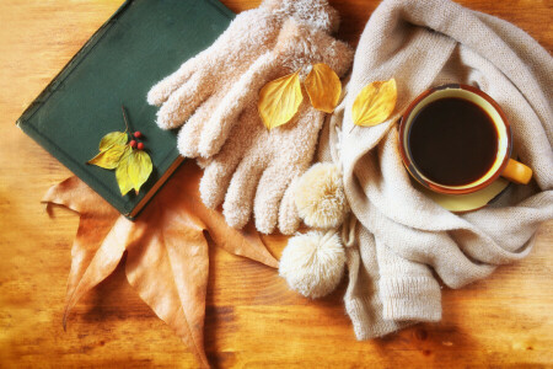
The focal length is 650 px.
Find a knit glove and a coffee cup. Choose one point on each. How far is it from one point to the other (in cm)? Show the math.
Knit glove: at (258, 148), depth ≈ 55.5 cm
Coffee cup: at (457, 140), depth ≈ 51.6 cm
Offset across the image ≈ 15.9 cm
Depth offset = 55.5 - 51.6 = 3.9 cm
Total distance = √(offset across the image² + depth offset²) = √(15.9² + 3.9²) = 16.4 cm
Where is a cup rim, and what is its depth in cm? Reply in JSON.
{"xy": [438, 185], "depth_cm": 49.9}
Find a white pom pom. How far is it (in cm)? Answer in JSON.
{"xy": [313, 263], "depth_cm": 52.6}
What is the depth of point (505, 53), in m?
0.520
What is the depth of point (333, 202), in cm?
52.8
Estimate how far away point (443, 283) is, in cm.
55.4
